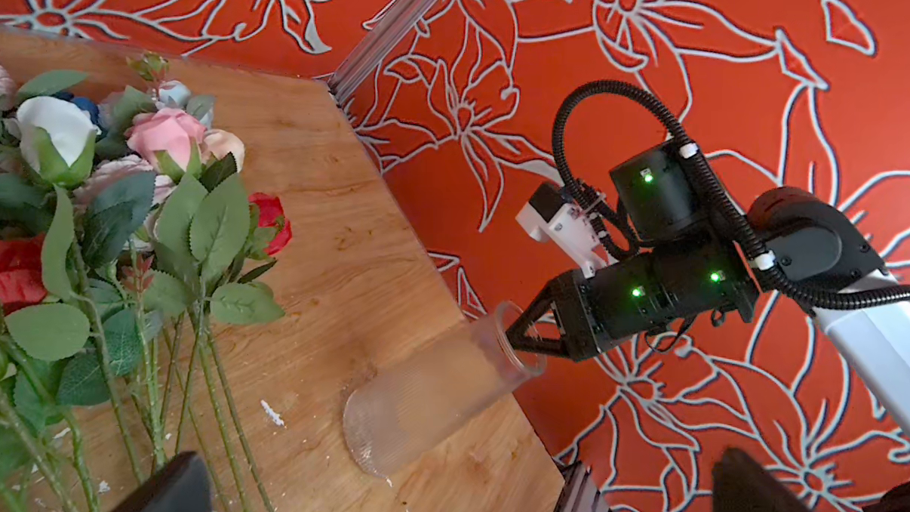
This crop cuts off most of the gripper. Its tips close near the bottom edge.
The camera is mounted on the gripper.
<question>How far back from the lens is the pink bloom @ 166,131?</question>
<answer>414mm.</answer>
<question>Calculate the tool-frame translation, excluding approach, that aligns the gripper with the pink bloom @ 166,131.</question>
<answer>233mm left, 61mm down.</answer>
